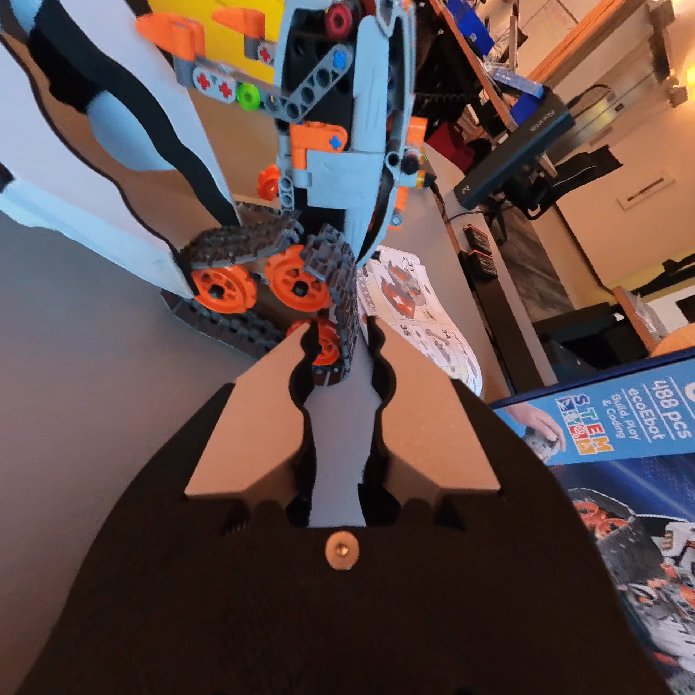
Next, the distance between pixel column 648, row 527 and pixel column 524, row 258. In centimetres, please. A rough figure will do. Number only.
379
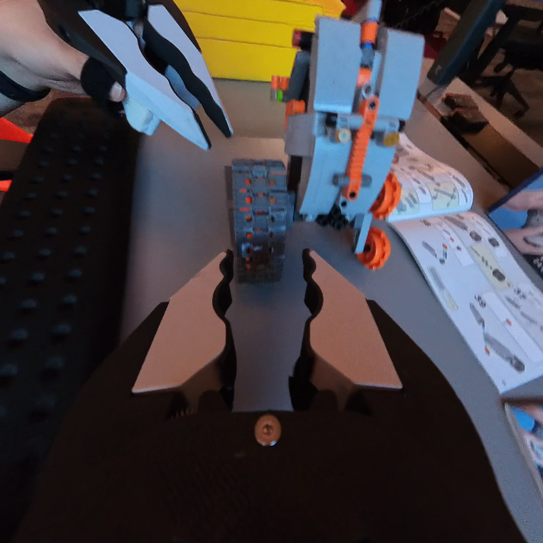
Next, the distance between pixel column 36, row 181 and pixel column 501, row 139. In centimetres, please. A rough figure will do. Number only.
68
